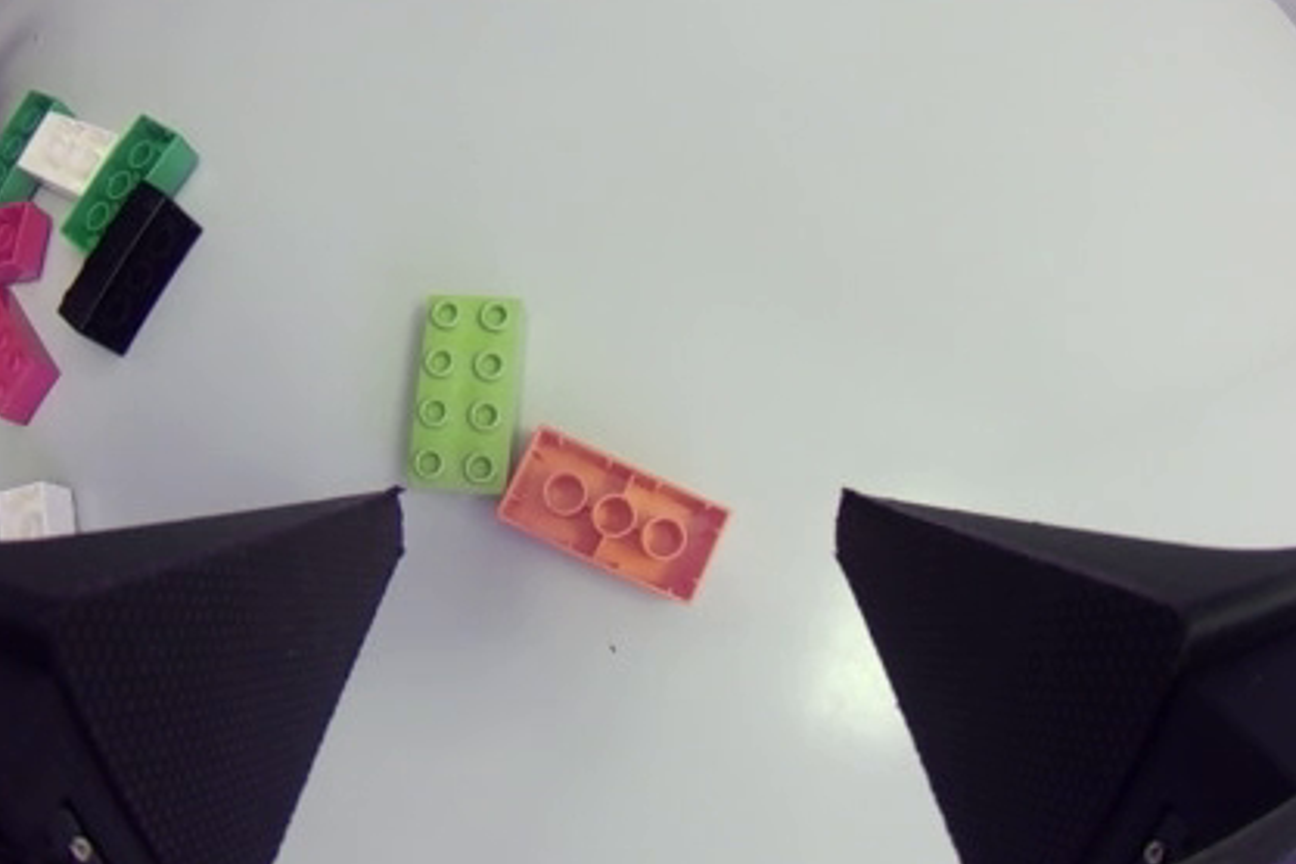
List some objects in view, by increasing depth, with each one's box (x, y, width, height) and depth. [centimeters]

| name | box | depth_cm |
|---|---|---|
| pink toy brick | [497, 426, 230, 177] | 20.2 |
| lime green toy brick | [407, 295, 115, 199] | 21.8 |
| black toy brick | [59, 183, 143, 171] | 21.9 |
| white toy brick | [19, 112, 99, 87] | 24.0 |
| green toy brick | [62, 115, 137, 137] | 24.0 |

